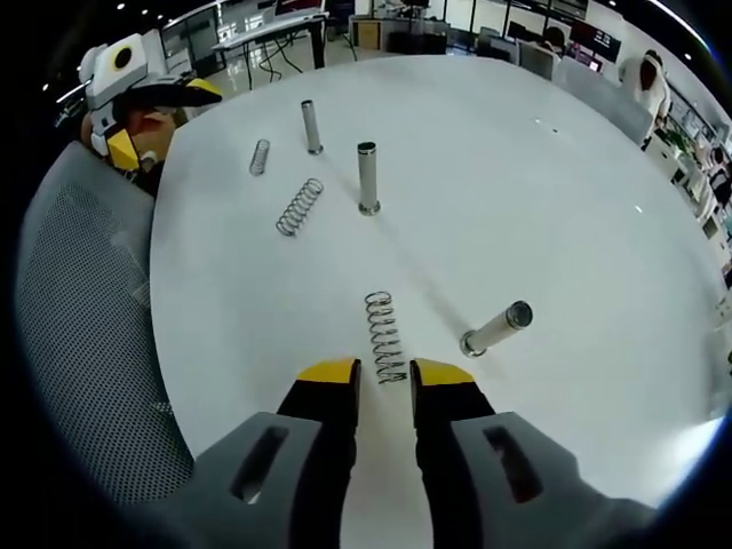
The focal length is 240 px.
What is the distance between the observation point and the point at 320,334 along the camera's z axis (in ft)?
0.451

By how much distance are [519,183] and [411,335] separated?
211 millimetres

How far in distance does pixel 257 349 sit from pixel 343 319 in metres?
0.058

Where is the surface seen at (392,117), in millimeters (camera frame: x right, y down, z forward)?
(26, -212, 307)

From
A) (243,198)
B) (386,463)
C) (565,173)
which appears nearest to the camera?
(386,463)

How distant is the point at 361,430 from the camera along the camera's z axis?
0.348 ft

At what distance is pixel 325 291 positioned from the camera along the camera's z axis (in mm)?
154

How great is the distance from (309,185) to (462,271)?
0.508 ft

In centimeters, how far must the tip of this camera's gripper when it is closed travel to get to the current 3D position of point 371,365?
0.8

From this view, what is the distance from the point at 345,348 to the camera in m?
0.133

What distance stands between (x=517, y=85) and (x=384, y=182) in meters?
0.770

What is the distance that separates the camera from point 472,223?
0.187 m

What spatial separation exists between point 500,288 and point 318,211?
0.505 ft

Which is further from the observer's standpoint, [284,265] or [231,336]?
[284,265]

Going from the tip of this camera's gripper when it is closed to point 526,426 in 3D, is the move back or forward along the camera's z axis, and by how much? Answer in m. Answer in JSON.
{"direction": "back", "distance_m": 0.076}

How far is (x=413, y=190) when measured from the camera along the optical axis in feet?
0.686

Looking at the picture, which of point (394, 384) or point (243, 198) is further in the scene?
point (243, 198)

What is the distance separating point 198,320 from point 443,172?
255 millimetres

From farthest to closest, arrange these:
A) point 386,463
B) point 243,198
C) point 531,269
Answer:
point 243,198
point 531,269
point 386,463

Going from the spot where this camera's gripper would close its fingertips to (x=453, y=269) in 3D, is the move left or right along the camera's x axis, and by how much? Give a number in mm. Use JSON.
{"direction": "right", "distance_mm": 50}

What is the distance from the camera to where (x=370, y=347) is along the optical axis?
0.133m

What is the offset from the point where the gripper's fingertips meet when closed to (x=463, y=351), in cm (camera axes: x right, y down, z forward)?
(4.8, -0.9, 0.5)

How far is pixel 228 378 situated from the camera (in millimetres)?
118

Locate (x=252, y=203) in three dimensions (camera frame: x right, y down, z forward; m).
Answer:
(-0.117, -0.057, 0.204)

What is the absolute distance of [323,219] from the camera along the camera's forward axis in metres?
0.190

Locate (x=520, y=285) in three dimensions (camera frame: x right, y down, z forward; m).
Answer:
(0.107, 0.016, 0.154)
